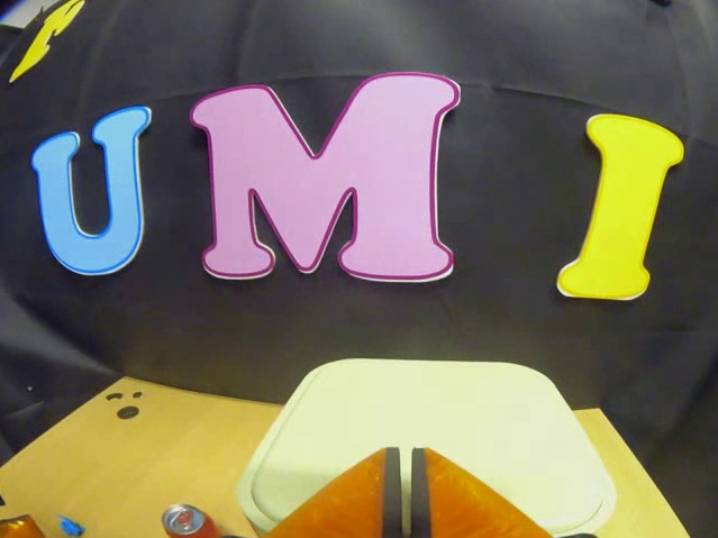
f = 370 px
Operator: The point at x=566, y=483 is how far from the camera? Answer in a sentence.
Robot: In camera coordinates, the point at x=566, y=483 has a depth of 133 mm.
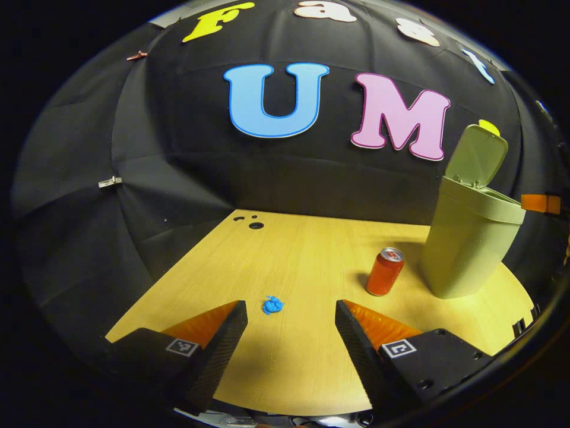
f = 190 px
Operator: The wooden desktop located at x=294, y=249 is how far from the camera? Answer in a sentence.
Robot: In camera coordinates, the wooden desktop located at x=294, y=249 has a depth of 526 mm.
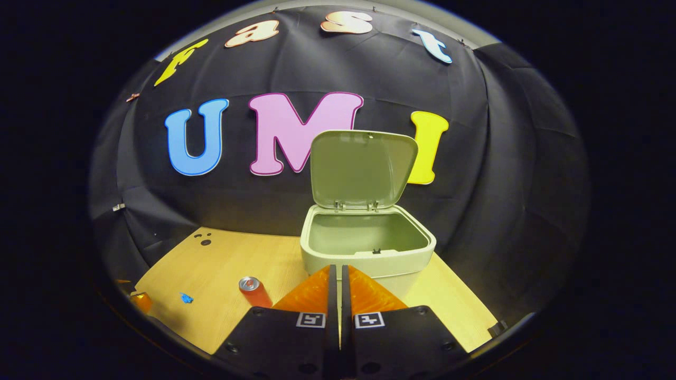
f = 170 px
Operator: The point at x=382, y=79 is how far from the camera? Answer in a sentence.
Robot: In camera coordinates, the point at x=382, y=79 has a depth of 404 mm.
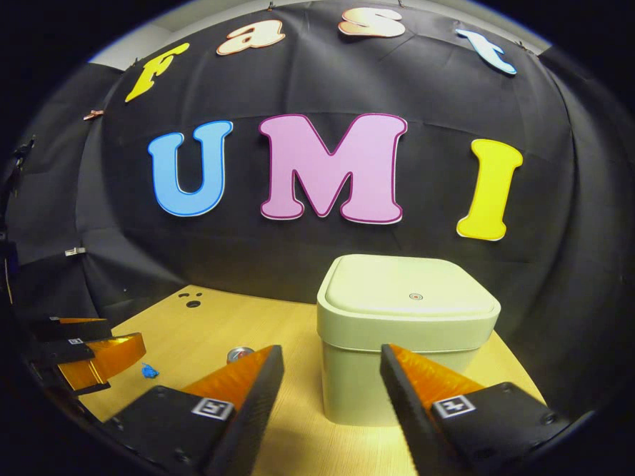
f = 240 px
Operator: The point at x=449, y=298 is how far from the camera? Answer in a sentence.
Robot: In camera coordinates, the point at x=449, y=298 has a depth of 196 mm.
